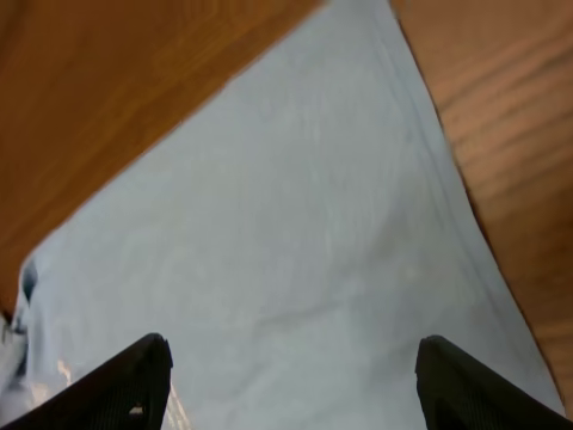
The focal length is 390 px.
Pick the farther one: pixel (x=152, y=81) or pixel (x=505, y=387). pixel (x=152, y=81)
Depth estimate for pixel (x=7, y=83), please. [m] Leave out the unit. 0.372
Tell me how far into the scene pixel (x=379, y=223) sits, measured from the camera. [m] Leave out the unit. 0.208
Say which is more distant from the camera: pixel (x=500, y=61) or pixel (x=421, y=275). pixel (x=421, y=275)
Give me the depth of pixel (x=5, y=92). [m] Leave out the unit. 0.376
